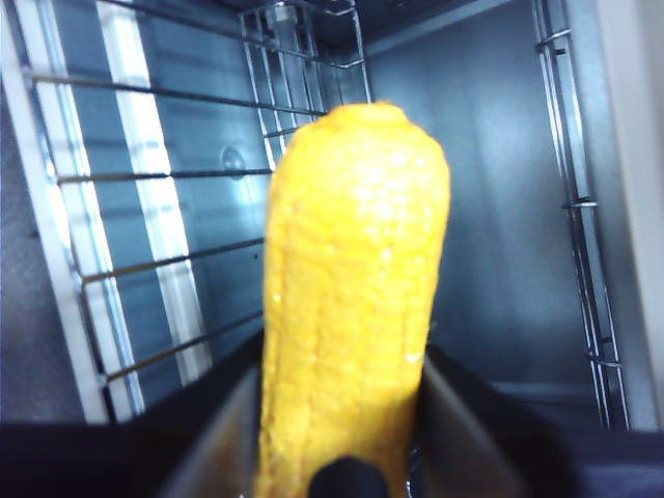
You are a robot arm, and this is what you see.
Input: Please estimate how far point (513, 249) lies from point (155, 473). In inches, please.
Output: About 10.1 inches
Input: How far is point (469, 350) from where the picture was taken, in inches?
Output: About 12.2 inches
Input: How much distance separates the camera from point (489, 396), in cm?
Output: About 9.2 centimeters
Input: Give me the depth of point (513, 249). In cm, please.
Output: About 28.7 centimeters
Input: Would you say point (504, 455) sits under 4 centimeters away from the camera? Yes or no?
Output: No
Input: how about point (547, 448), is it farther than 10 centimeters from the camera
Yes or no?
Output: No
